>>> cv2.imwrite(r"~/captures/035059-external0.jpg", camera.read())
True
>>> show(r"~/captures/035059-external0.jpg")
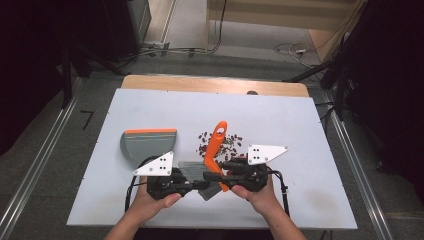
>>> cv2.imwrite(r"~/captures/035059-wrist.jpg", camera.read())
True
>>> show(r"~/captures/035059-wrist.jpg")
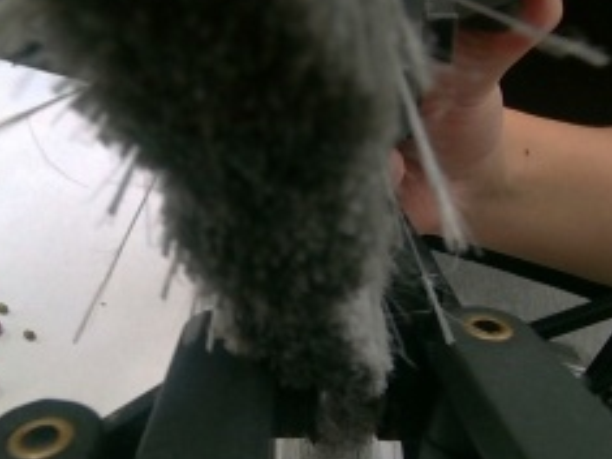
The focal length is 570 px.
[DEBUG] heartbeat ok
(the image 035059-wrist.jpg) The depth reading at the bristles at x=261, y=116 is 2.0 in.
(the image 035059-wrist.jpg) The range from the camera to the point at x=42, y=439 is 2.4 in.
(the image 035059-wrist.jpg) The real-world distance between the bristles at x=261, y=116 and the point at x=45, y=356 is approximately 9.4 in.
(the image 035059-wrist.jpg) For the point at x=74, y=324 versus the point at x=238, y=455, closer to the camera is the point at x=238, y=455.
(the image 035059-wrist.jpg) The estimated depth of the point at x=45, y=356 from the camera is 9.8 in.
